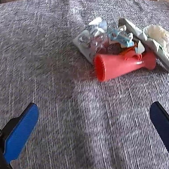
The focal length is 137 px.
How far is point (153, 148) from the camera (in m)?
0.147
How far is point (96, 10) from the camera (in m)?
0.277
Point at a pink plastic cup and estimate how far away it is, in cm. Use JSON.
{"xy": [121, 64], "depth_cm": 17.3}
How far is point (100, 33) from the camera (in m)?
0.174
